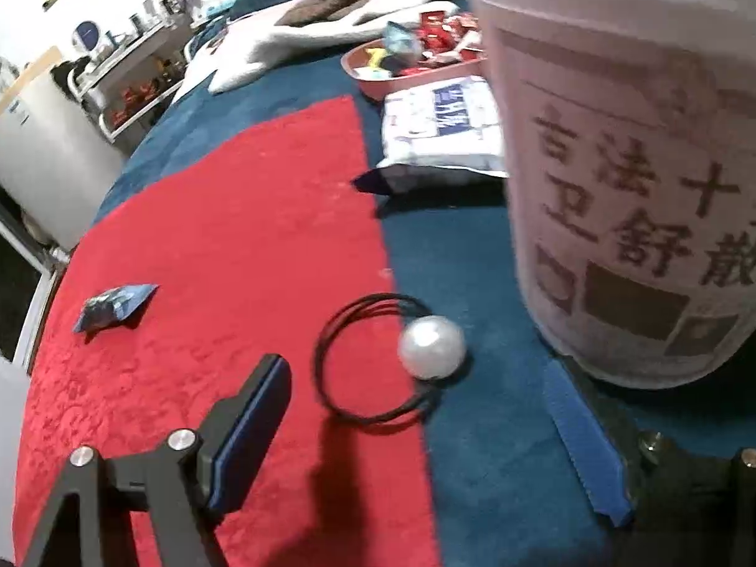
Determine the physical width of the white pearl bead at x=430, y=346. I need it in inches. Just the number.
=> 1.0
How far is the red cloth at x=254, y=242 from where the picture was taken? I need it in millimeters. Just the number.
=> 228
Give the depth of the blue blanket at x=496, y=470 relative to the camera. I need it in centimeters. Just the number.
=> 11.9
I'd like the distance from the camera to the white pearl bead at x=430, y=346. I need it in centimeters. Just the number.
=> 14.1
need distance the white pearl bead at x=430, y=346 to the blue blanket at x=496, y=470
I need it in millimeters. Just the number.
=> 52
